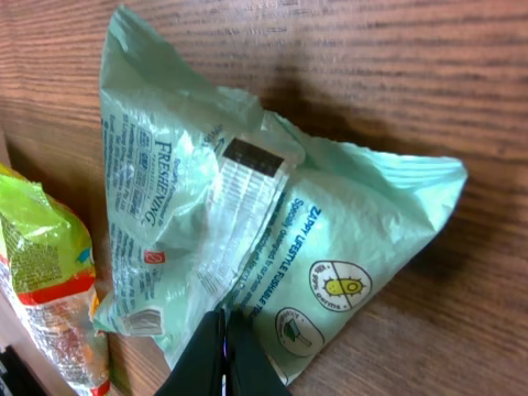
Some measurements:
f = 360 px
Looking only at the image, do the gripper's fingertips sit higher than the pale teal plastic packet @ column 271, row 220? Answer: No.
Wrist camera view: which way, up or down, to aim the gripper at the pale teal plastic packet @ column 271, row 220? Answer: Up.
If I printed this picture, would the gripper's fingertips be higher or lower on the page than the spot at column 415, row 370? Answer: Higher.
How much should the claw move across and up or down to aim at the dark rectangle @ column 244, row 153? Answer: Right by 4 mm / up by 51 mm.
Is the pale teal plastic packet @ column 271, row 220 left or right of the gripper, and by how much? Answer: Right by 9 mm.
